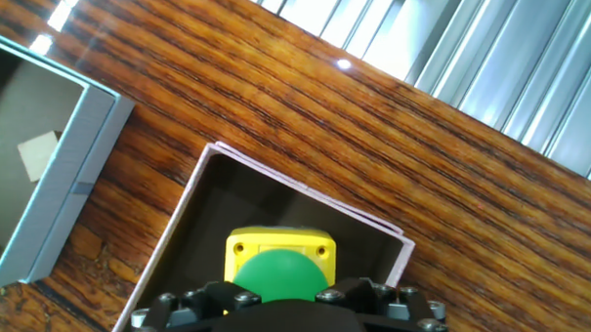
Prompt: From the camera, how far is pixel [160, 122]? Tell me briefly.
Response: The depth of pixel [160, 122] is 13.9 in.

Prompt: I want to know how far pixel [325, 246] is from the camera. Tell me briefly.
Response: Relative to the camera, pixel [325, 246] sits at a depth of 10.8 in.

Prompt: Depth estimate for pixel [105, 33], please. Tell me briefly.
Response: The z-distance from the camera to pixel [105, 33] is 14.1 in.

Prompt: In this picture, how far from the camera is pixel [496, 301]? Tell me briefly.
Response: The camera sees pixel [496, 301] at a depth of 13.5 in.

